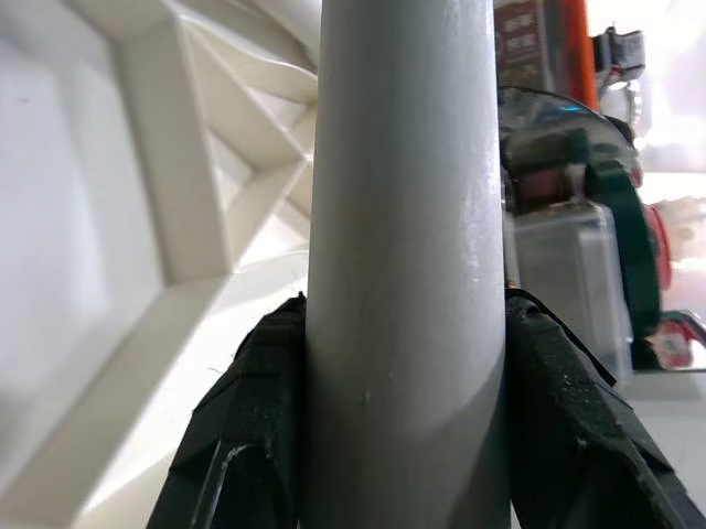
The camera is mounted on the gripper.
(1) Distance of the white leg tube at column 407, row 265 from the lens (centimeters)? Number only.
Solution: 6.7
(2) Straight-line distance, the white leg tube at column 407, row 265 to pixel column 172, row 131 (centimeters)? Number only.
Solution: 14.5
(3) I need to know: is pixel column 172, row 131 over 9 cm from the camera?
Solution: Yes.
